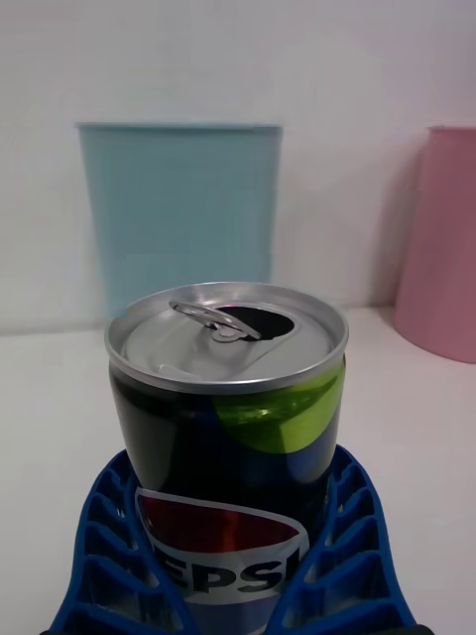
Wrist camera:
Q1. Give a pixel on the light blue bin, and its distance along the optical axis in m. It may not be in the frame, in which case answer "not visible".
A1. (178, 219), 0.264 meters

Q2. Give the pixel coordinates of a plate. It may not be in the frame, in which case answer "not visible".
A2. not visible

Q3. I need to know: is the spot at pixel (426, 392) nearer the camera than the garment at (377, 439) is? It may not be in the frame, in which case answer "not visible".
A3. not visible

